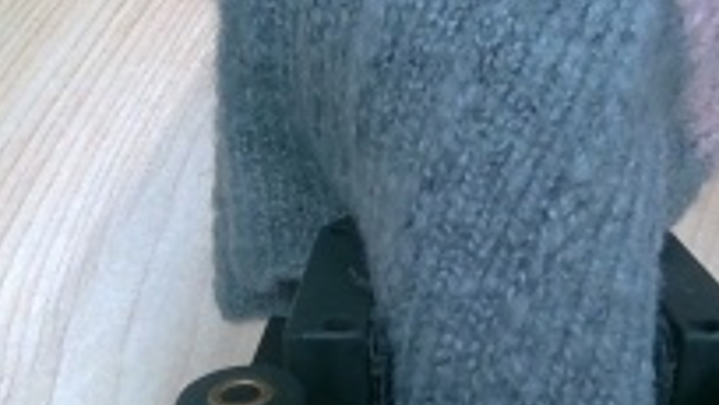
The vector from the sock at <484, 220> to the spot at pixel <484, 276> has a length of 0.6 centimetres.
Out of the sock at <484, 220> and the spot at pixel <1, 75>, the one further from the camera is the spot at pixel <1, 75>.
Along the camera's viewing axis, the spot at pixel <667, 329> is 8.1 centimetres out.
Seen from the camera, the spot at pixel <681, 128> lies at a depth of 9.2 centimetres.
